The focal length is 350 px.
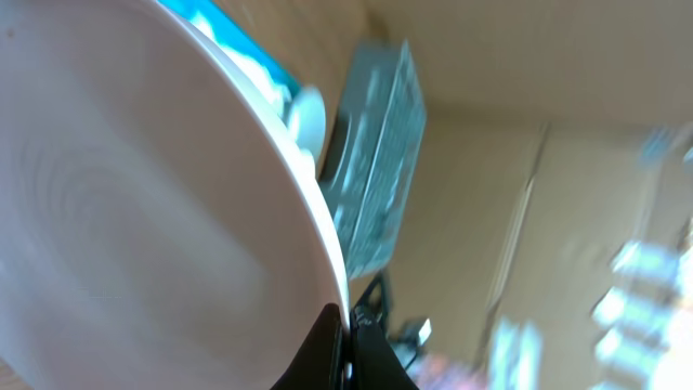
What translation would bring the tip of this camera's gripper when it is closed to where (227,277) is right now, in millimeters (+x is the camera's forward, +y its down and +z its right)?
(10, -9, -35)

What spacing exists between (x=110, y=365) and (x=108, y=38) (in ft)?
0.36

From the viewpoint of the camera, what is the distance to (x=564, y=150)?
0.96 metres

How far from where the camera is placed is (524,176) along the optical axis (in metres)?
1.00

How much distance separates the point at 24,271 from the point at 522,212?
3.464 ft

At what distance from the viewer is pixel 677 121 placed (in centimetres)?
79.3

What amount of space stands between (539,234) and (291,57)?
82.0 centimetres

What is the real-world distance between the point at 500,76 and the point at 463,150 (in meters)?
0.27

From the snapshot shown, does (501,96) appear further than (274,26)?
Yes

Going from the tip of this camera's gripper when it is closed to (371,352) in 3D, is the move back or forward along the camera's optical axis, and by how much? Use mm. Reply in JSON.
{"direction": "back", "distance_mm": 29}

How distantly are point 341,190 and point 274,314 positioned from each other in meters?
0.60

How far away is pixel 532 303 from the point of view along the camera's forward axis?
3.117 feet

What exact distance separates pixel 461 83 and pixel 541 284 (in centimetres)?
58.5

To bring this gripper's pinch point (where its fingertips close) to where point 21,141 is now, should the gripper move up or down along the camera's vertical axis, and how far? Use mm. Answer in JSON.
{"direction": "up", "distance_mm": 50}

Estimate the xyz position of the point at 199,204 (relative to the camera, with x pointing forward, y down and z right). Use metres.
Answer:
(0.100, 0.002, -0.042)

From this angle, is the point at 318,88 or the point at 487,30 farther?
the point at 487,30

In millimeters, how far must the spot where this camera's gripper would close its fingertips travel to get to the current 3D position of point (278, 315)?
21

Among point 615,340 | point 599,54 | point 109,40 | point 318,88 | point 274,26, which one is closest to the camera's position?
point 109,40

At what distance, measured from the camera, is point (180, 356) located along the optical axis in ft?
0.39

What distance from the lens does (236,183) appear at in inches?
3.68

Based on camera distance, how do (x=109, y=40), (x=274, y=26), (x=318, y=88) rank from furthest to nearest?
(x=318, y=88), (x=274, y=26), (x=109, y=40)

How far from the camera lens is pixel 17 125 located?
10.0 cm

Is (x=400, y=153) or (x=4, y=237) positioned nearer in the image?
(x=4, y=237)

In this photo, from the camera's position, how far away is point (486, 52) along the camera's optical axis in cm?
77.3

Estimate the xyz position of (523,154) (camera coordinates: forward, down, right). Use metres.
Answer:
(1.003, -0.120, 0.502)

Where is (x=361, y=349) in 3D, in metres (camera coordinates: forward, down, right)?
(0.067, 0.029, 0.002)

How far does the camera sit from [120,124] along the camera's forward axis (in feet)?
0.32
